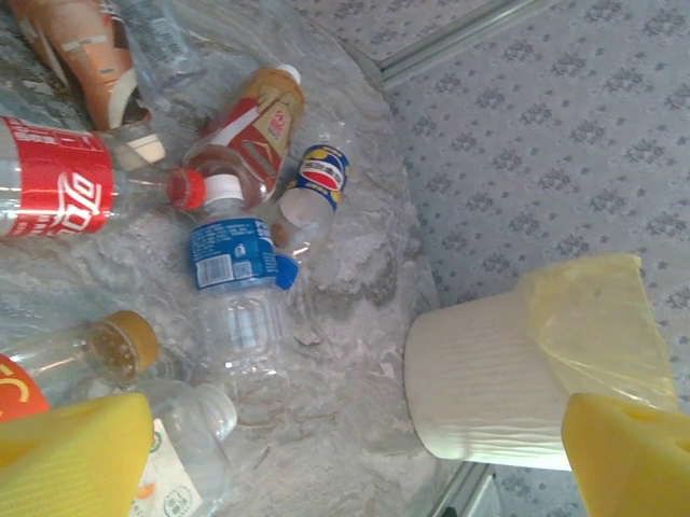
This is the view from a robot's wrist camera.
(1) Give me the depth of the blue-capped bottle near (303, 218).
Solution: 41.0 cm
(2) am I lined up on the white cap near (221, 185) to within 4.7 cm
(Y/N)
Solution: N
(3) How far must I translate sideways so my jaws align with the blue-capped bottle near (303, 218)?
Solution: 5.0 cm left
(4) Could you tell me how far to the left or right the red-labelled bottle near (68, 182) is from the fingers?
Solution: 15.0 cm left
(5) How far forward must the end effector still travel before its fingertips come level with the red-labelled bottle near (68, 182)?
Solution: 14.4 cm
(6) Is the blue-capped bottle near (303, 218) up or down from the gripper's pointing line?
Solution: down
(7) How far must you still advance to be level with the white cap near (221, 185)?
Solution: 25.4 cm
